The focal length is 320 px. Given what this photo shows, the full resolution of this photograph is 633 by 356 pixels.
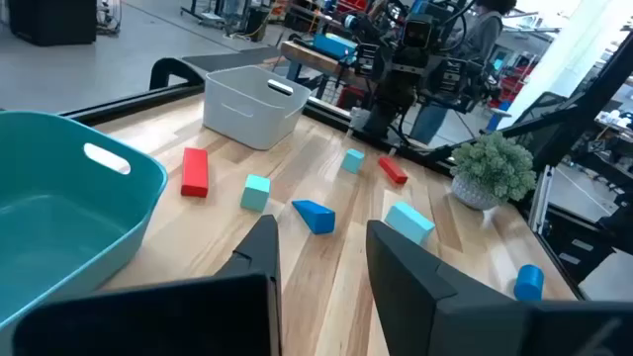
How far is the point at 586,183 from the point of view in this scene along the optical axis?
3.664 m

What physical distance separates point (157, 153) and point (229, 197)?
12.0 cm

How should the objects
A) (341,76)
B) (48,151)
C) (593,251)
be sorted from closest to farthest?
(48,151), (593,251), (341,76)

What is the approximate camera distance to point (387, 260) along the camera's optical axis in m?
0.081

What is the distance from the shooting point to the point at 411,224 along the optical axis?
44.9 cm

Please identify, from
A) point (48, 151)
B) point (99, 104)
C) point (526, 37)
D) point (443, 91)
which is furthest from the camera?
point (526, 37)

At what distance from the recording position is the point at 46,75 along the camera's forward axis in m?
2.290

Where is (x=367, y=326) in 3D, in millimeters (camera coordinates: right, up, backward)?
(46, -138, -302)

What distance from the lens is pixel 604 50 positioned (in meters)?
3.416

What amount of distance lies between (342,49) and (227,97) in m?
1.590

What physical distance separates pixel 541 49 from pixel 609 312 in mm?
4718

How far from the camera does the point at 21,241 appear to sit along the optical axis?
0.820 ft

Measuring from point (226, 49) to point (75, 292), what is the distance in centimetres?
474.3

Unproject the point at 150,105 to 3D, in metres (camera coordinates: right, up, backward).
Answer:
(-0.276, 0.125, -0.524)

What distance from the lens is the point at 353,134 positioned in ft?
2.464

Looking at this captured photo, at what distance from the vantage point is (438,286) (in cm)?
6.2

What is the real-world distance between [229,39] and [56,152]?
5.148m

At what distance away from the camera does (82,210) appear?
0.959ft

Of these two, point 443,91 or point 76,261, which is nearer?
point 76,261

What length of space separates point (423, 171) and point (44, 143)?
2.151ft

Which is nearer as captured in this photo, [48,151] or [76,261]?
[76,261]

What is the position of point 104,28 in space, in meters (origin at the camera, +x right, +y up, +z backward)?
(-2.265, 1.615, -3.349)

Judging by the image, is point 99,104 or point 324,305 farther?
point 99,104
